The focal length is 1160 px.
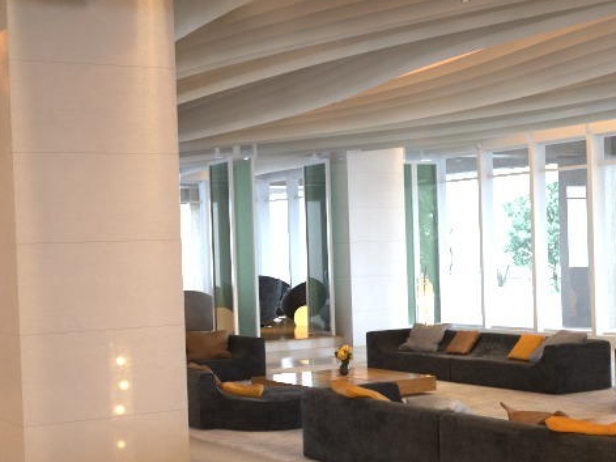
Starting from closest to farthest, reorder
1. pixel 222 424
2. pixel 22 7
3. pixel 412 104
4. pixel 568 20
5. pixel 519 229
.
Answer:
pixel 22 7 → pixel 568 20 → pixel 222 424 → pixel 412 104 → pixel 519 229

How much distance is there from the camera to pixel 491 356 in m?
14.9

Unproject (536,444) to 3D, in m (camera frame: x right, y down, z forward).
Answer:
(1.44, 1.34, 7.29)

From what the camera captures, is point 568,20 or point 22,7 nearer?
point 22,7

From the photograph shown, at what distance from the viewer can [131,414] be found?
825 cm

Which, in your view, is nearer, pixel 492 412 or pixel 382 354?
pixel 492 412

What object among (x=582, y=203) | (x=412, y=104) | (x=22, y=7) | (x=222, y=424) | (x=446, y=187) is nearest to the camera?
(x=22, y=7)

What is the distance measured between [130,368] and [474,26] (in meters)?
3.89

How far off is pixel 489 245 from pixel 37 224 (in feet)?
48.0

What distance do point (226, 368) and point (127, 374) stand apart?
289 inches

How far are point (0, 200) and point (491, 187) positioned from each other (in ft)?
48.0

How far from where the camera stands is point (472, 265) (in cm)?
2210

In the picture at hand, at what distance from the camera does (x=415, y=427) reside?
8353 millimetres

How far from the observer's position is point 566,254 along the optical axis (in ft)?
65.6

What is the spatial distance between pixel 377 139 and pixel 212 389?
8.74 metres

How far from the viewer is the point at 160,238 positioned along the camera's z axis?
841cm

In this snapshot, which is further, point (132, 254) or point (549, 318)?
point (549, 318)

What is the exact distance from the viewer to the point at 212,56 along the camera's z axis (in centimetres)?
1063

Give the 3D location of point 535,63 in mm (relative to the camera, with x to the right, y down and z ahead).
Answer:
(2517, -1849, 13029)

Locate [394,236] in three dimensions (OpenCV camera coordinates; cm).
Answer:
(158, 10, 2136)

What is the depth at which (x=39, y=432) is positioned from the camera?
788 cm

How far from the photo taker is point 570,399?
12819 millimetres

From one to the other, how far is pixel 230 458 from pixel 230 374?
18.7ft
